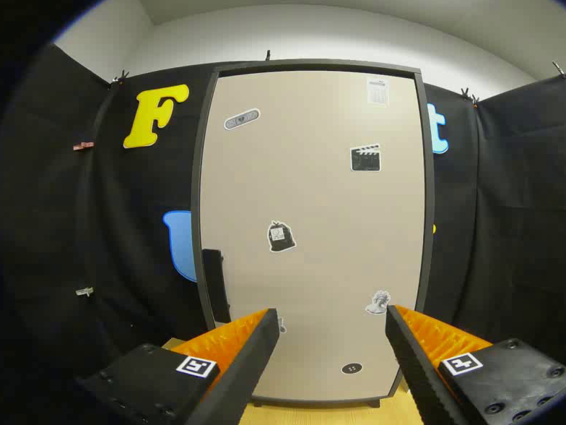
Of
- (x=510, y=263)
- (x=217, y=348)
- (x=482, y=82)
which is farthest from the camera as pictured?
(x=482, y=82)

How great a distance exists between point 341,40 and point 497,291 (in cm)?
151.2

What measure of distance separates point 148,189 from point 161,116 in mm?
348

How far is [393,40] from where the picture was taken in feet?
2.665

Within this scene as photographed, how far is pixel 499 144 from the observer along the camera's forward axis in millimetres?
643

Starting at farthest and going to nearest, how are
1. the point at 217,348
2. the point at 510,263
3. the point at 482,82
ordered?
the point at 482,82 → the point at 510,263 → the point at 217,348

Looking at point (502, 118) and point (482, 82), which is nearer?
point (502, 118)

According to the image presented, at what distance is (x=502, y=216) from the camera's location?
0.646 metres

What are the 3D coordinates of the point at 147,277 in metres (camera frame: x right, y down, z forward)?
(-0.568, 0.292, 0.820)

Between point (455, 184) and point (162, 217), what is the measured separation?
114.8cm

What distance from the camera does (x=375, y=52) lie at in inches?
32.71

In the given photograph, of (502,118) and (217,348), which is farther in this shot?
(502,118)

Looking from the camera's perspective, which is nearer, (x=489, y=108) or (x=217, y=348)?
(x=217, y=348)

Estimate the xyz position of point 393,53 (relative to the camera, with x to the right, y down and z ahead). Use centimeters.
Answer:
(49.1, -92.2, 82.3)

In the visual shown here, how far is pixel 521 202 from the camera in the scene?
551mm

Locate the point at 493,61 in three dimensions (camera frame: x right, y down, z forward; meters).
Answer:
(1.298, -1.196, 0.748)

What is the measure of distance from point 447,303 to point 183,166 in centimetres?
127.1

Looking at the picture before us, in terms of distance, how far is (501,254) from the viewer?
0.640 meters

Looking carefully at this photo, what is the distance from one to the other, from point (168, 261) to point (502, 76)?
219.0 cm

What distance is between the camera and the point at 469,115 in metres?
0.711

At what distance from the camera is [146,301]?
0.824 metres

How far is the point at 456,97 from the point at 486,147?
29.5cm

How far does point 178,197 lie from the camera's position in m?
0.816
